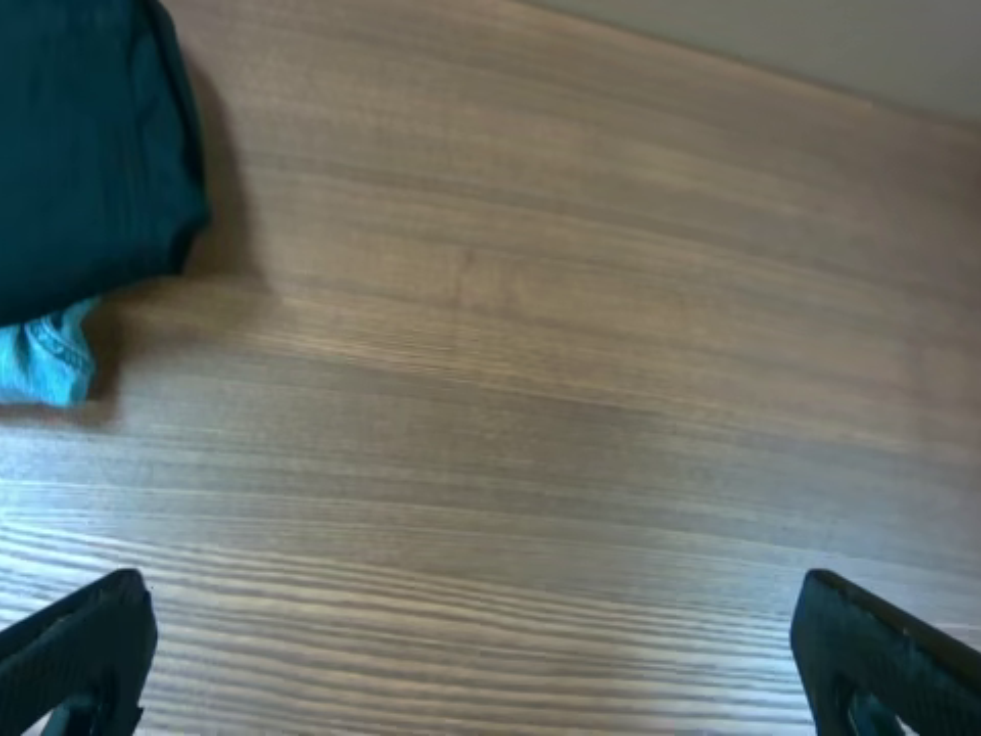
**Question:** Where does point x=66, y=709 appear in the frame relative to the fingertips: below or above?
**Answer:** below

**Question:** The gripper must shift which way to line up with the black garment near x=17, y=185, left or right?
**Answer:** left

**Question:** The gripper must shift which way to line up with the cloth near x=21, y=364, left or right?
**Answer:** left

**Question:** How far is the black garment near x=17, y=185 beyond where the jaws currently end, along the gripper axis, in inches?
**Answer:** 10.1 in

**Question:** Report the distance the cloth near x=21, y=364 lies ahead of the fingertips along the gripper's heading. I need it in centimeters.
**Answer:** 21.9 cm

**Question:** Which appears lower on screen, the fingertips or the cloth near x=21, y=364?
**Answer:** the fingertips

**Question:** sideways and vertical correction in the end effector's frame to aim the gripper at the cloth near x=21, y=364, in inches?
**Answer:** left 8.9 in, down 2.7 in

